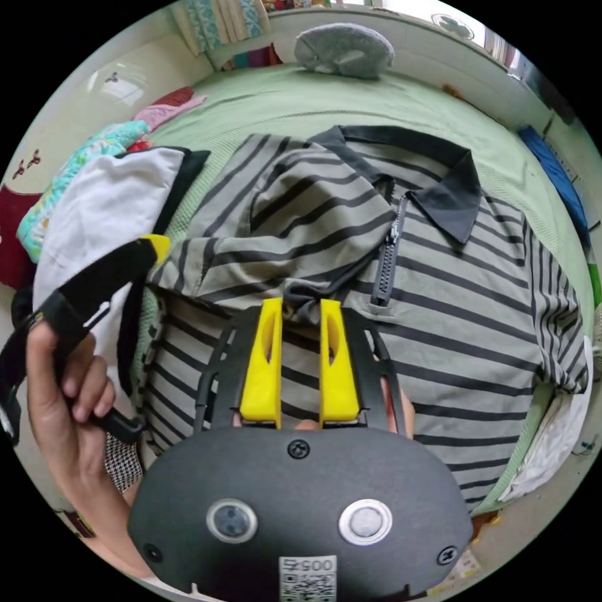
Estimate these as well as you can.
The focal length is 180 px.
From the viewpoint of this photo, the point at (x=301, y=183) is 0.16 m away.
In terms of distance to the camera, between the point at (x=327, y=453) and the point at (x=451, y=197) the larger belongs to the point at (x=451, y=197).
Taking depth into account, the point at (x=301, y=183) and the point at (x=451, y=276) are 0.18 m apart.
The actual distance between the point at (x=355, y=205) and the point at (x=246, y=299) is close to 0.14 m.
